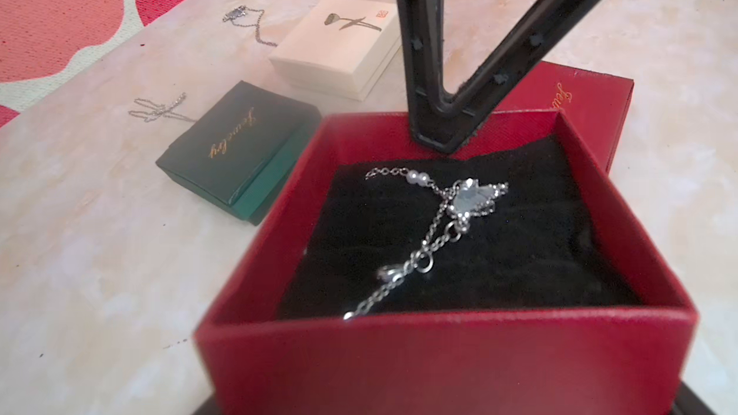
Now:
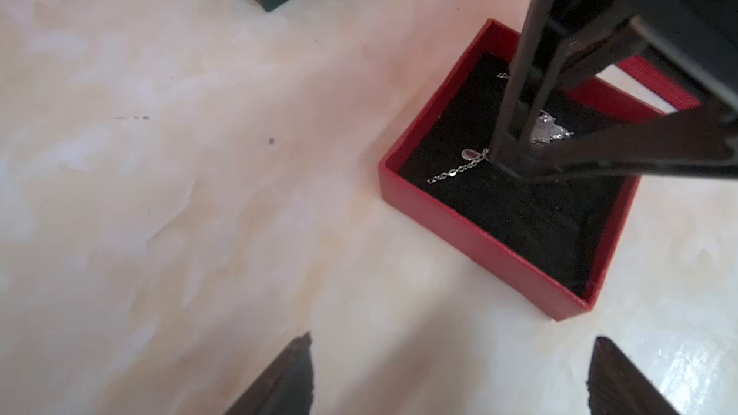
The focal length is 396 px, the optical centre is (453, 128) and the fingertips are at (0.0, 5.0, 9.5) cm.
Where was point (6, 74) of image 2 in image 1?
[87, 341]
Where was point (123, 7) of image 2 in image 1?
[158, 261]
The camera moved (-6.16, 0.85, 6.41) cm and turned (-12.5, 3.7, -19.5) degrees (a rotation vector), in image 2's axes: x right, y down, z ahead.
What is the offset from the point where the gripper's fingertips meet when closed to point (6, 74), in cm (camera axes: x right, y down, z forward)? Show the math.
In image 1: (87, 341)
Lens distortion: small, but non-square pixels can throw off triangulation
Estimated depth ~ 17.2 cm
Right of the camera ~ -19.5 cm
Down from the camera ~ -2.2 cm
Offset = (right, down, depth) - fingertips = (-19.5, -2.2, 17.2) - (0.0, 5.0, 9.5) = (-19.5, -7.2, 7.7) cm
Between the fingers? no
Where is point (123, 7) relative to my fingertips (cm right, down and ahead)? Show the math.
In image 1: (158, 261)
Lens distortion: small, but non-square pixels can throw off triangulation
Estimated depth ~ 19.4 cm
Right of the camera ~ -16.2 cm
Down from the camera ~ -5.5 cm
Offset = (right, down, depth) - fingertips = (-16.2, -5.5, 19.4) - (0.0, 5.0, 9.5) = (-16.2, -10.5, 9.9) cm
Between the fingers? no
